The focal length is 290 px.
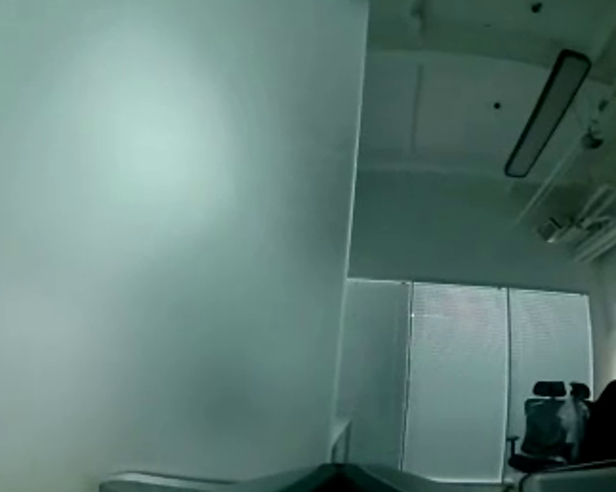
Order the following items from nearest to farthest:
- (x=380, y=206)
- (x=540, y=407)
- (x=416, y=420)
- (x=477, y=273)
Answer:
(x=540, y=407) < (x=416, y=420) < (x=477, y=273) < (x=380, y=206)

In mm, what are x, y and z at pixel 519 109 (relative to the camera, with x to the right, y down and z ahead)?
(1908, -1407, 2318)

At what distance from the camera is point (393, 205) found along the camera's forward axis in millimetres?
3603

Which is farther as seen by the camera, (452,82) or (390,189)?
(390,189)

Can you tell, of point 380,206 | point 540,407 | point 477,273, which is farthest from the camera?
point 380,206

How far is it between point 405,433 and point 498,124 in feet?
11.111

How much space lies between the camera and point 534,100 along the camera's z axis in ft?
7.084

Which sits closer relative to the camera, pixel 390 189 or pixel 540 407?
pixel 540 407

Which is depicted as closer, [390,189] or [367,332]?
[367,332]

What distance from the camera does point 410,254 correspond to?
330.8 cm

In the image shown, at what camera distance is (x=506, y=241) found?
3144 mm

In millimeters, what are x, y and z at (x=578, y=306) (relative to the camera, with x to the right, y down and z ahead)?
(3335, 534, 2641)

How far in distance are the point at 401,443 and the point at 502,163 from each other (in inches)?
134.69

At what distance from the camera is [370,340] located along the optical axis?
3.031 m

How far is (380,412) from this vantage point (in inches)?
104.71

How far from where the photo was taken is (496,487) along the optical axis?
6.232ft

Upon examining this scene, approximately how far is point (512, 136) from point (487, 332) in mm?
2160

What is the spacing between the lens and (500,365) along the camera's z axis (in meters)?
2.570

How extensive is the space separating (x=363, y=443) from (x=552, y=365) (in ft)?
7.938

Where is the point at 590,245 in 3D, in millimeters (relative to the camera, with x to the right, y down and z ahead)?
(3391, -242, 2643)

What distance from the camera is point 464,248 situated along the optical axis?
3208mm

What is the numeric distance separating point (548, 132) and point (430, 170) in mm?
1820

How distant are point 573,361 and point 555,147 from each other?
2449mm
